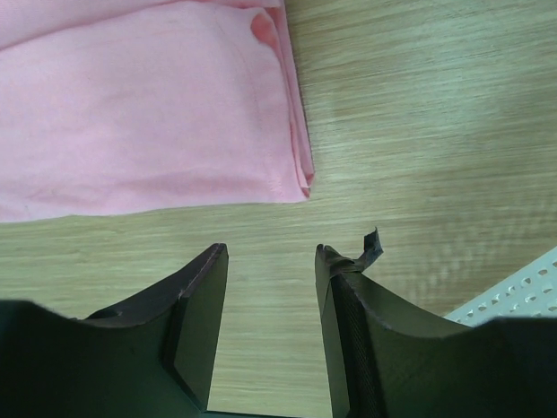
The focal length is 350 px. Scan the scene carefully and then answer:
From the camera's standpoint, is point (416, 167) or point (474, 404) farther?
point (416, 167)

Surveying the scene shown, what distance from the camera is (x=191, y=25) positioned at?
17.0 centimetres

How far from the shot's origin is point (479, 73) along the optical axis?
165 millimetres

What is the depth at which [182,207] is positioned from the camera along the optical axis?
247 mm

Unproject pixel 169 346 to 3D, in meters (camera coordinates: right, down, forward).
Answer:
(-0.022, 0.028, 0.070)

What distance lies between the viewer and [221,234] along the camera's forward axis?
25.6 centimetres

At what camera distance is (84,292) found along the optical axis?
0.332 meters

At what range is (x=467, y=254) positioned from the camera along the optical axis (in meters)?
0.230

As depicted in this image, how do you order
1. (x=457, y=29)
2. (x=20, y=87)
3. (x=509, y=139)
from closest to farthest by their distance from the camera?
(x=457, y=29) → (x=509, y=139) → (x=20, y=87)

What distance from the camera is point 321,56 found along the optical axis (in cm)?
17.2

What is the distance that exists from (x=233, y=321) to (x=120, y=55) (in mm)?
233

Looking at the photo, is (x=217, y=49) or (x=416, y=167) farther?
(x=416, y=167)

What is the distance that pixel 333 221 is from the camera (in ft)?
0.761

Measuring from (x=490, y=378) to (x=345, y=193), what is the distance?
0.185m

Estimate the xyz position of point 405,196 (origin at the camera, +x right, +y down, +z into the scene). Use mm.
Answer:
(77, -7, 212)

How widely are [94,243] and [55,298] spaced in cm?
11.4

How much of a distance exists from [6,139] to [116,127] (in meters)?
0.086

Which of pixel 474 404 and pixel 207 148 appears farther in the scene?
pixel 207 148

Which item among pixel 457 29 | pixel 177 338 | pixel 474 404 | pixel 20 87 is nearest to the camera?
pixel 474 404

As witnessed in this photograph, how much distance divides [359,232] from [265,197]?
67 millimetres

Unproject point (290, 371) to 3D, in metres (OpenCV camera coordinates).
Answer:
(0.012, 0.167, 0.358)

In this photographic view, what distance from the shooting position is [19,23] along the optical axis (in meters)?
0.183

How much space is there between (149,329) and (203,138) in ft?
0.530
